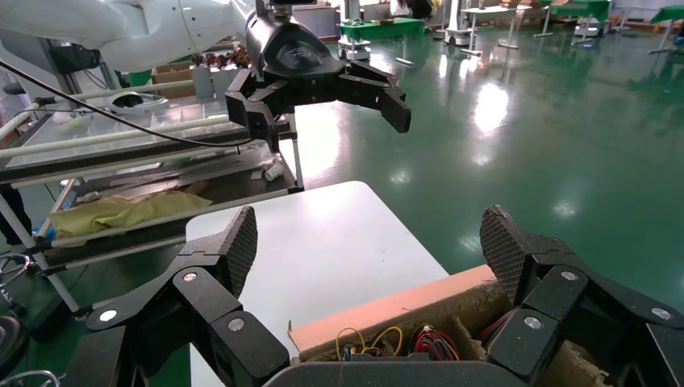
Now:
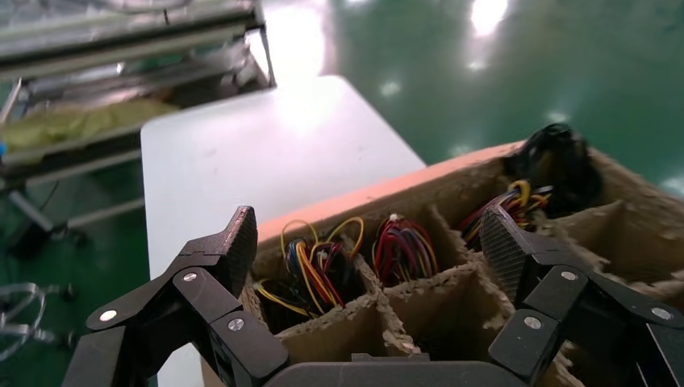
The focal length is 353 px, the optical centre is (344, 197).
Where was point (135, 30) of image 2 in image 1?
[189, 135]
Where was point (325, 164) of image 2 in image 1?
[351, 264]
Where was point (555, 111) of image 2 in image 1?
[560, 208]
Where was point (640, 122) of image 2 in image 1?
[644, 221]
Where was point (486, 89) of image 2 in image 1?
[493, 186]
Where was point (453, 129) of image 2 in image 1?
[463, 223]
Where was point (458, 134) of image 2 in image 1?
[468, 228]
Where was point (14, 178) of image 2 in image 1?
[57, 260]
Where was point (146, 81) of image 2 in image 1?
[183, 174]
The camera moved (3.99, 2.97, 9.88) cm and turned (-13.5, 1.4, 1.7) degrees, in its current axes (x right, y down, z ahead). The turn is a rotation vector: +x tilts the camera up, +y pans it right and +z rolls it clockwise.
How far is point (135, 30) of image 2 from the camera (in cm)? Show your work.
Match in image 1: (189, 135)
Lens distortion: small
With the camera's turn undone = (189, 135) rotated by (13.5, -1.4, -1.7) degrees = (164, 48)
Parallax in x = 164 - 135 = 29 px
Pixels from centre = 164 - 344 = -180 px
Depth = (focal length * move right - pixels from centre * move ahead) / parallax = (353 * 3.99 - (-180) * 9.88) / 29 = (1408.47 - (-1778.4)) / 29 = 3186.87 / 29 = 109.9 cm
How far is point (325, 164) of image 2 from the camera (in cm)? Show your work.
Match in image 1: (351, 264)
Lens distortion: small
With the camera's turn undone = (351, 264) rotated by (13.5, -1.4, -1.7) degrees = (343, 180)
Parallax in x = 343 - 325 = 18 px
Pixels from centre = 343 - 344 = -1 px
Depth = (focal length * move right - pixels from centre * move ahead) / parallax = (353 * 3.99 - (-1) * 9.88) / 18 = (1408.47 - (-9.88)) / 18 = 1418.35 / 18 = 78.8 cm
